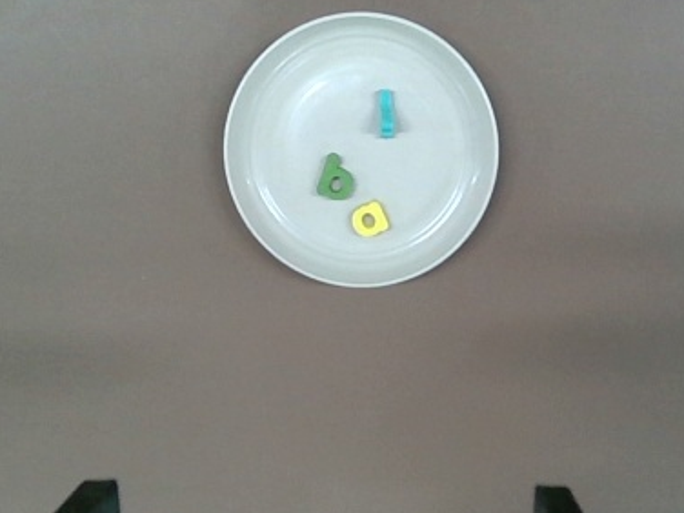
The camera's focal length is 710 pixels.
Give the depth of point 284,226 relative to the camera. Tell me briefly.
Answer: I'd estimate 21.1 in.
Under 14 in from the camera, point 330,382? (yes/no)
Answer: No
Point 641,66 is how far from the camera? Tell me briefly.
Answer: About 19.8 in.
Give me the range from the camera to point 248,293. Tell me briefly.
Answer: Close to 22.1 in.
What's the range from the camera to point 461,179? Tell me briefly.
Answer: I'd say 20.5 in.
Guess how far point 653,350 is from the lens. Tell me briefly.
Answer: Around 21.7 in.
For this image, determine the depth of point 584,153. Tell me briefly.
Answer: Looks like 20.4 in.
